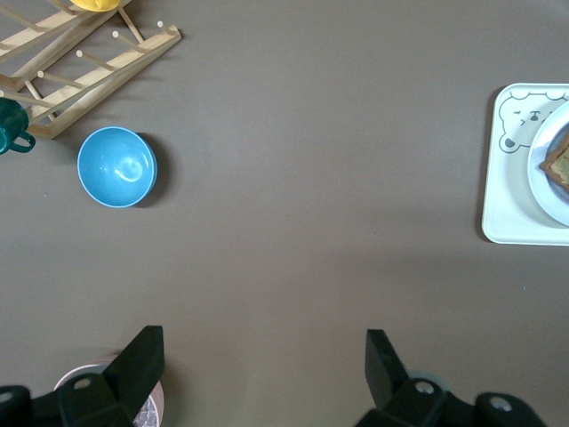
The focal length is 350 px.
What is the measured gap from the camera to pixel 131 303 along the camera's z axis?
0.66 meters

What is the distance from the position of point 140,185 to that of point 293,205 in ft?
0.90

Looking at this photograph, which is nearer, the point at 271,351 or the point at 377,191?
the point at 377,191

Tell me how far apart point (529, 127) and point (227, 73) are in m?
0.52

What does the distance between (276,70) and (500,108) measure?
0.38 m

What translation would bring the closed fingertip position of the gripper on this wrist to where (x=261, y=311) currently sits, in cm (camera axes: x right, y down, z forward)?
(-3.7, 11.4, 48.1)

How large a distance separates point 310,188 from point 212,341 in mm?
346

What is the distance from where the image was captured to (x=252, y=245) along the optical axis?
630mm

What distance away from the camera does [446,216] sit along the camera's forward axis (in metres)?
0.60

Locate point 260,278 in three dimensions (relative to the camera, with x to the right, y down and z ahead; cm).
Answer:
(-5.0, 11.3, 63.8)

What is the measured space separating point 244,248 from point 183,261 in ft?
0.39

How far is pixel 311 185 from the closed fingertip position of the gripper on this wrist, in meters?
0.46

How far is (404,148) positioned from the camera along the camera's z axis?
0.59 meters

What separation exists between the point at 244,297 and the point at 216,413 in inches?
9.79

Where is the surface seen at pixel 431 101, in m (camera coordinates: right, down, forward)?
(0.244, -0.195, 0.579)

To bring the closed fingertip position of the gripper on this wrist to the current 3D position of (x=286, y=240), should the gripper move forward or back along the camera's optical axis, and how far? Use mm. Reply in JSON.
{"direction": "forward", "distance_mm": 461}

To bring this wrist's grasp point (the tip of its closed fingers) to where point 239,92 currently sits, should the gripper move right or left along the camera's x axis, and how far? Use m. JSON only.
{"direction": "left", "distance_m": 0.073}

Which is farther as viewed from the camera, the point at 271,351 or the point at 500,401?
the point at 271,351

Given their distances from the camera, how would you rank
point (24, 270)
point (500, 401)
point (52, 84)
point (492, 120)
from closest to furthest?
point (500, 401) → point (492, 120) → point (52, 84) → point (24, 270)

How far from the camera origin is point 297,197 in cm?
61.4

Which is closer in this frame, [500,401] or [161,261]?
[500,401]

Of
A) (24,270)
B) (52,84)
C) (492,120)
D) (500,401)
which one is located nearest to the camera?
(500,401)

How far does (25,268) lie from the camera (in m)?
0.67

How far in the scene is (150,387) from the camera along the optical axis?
13.9 centimetres

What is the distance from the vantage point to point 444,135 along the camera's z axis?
585mm

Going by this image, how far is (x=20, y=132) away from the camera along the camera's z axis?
20.50 inches

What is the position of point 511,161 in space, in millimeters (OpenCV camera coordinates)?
(382, -95, 582)
